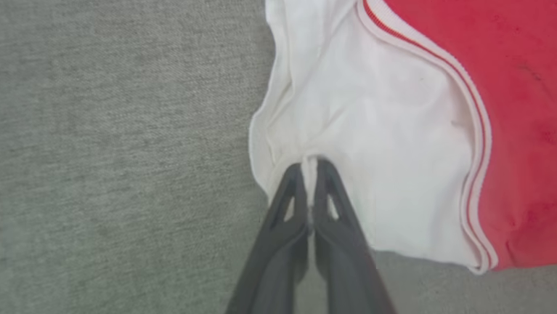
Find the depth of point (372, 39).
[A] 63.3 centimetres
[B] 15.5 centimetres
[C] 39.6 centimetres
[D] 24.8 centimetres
B
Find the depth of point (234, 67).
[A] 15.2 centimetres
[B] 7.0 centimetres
A
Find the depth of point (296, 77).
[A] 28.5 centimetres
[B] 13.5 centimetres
B
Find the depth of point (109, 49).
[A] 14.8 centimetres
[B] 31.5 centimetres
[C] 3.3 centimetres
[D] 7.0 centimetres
A
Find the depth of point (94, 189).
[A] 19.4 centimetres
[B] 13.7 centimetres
B
